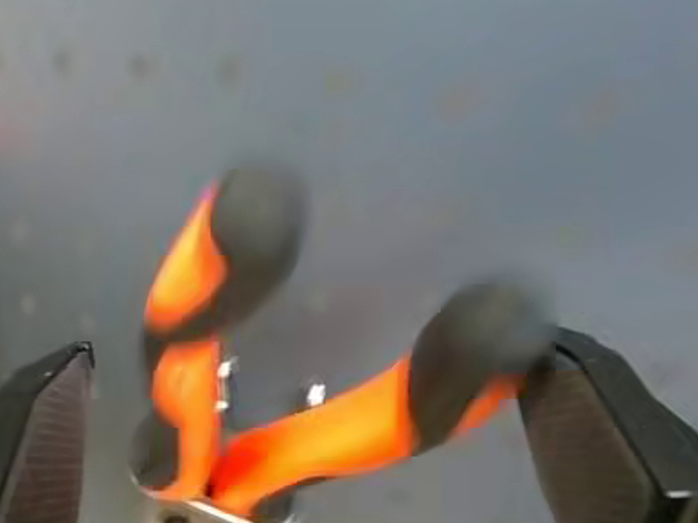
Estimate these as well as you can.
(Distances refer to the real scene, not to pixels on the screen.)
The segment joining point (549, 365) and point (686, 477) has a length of 33 mm.
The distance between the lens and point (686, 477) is 82 mm.
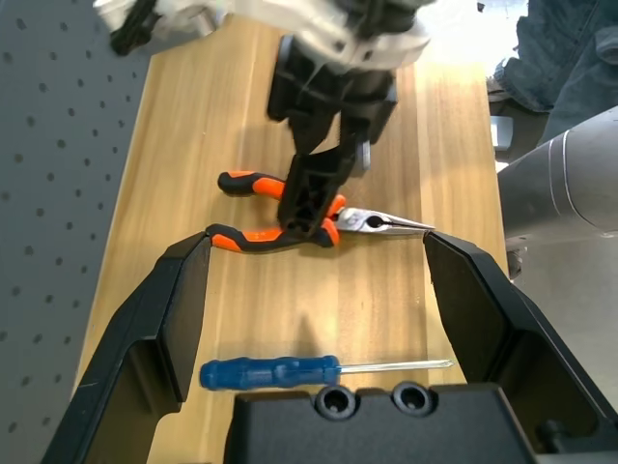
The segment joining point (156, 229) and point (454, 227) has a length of 226 mm.
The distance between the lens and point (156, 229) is 303 mm.
